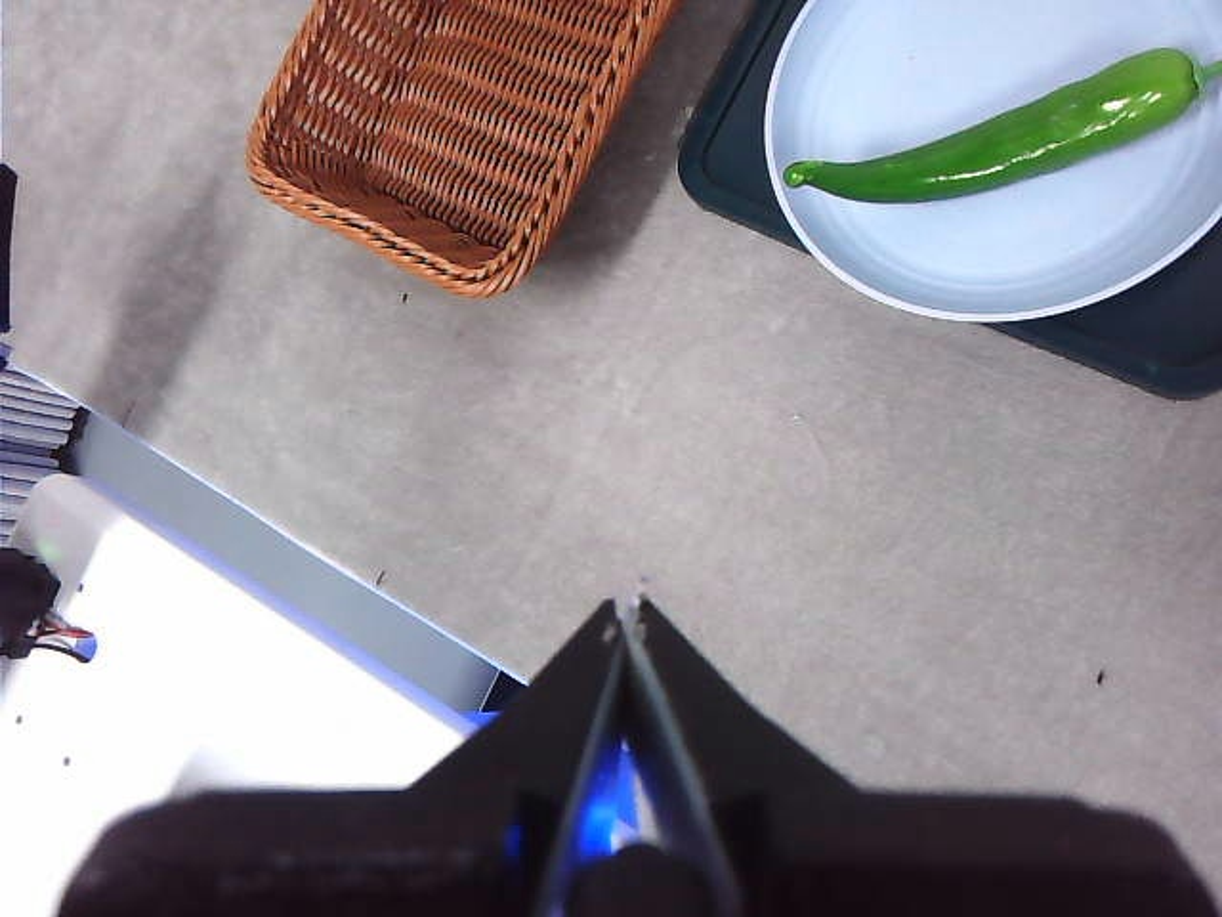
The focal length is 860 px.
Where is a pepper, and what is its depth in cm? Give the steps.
Pixel: (1135, 96)
Endpoints: (1000, 115), (1021, 179)
Size in the image = √((1021 − 1000)² + (179 − 115)²) = 67 px
Real size ≈ 2.8 cm
Distance from the camera = focal length × real size ÷ size in the image = 860 × 2.8 ÷ 67 = 35.9 cm
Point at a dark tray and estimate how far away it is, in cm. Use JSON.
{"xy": [1152, 335], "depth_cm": 35.6}
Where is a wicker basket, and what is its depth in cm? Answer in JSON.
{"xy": [430, 128], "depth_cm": 48.8}
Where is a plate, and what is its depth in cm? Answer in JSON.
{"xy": [875, 77], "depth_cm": 40.8}
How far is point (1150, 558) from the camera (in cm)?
34.7
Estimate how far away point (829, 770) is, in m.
0.084
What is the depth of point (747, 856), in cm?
6.3
